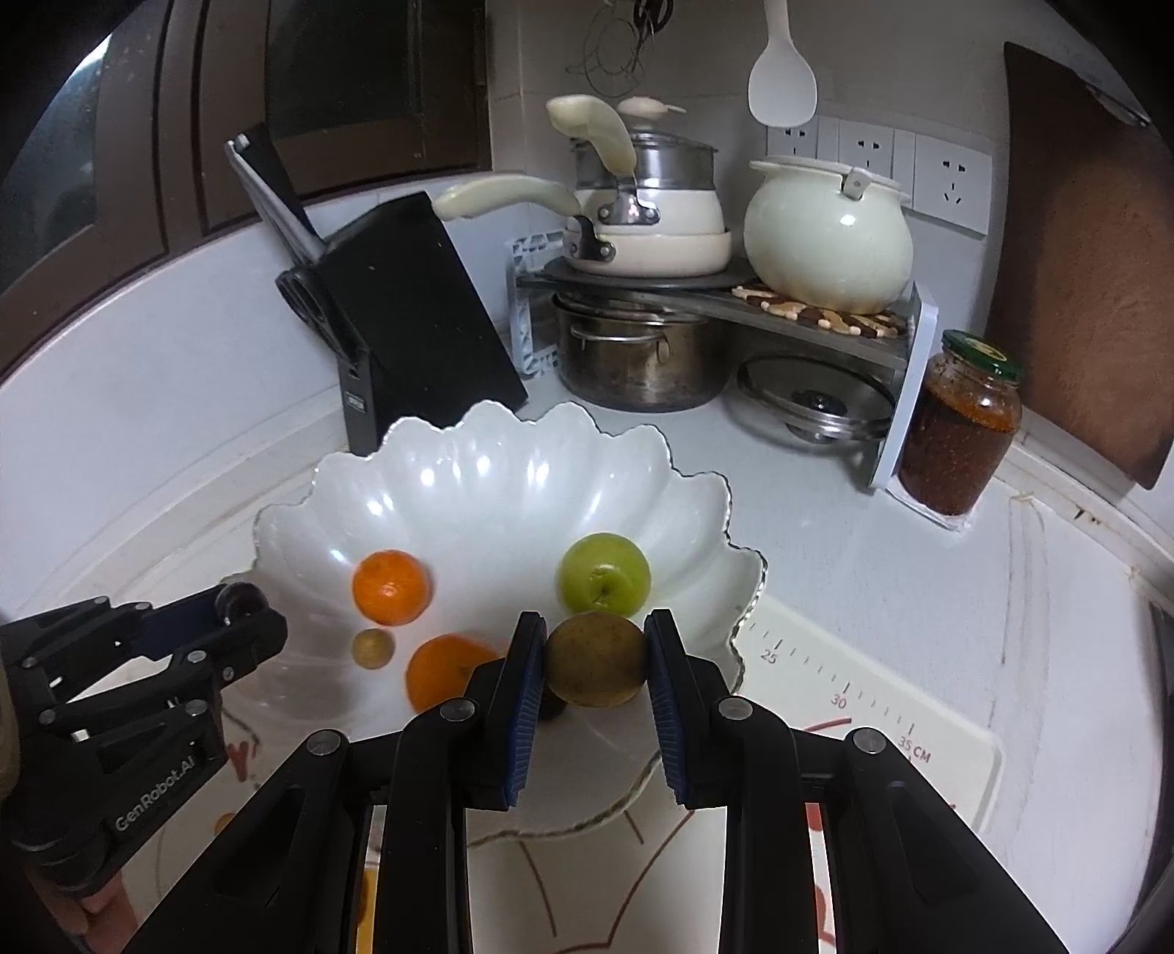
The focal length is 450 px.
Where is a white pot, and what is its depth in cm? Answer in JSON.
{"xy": [829, 240], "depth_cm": 27.5}
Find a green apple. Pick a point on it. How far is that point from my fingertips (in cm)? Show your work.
Where the fingertips would meet: at (597, 629), depth ≈ 12.9 cm
Green apple: at (605, 571), depth ≈ 22.3 cm
Ahead = object depth − fingertip depth = 22.3 − 12.9 = 9.4 cm
Right of the fingertips ≈ 0.5 cm
Down from the fingertips ≈ -0.4 cm
Total distance = √(ahead² + right² + down²) = √(9.4² + 0.5² + (-0.4)²) = 9.4 cm
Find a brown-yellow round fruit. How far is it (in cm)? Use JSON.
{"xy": [596, 657], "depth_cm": 10.4}
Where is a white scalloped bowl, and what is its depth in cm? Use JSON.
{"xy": [491, 498], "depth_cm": 31.2}
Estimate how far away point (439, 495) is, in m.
0.307
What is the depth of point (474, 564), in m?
0.285
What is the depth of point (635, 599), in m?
0.224
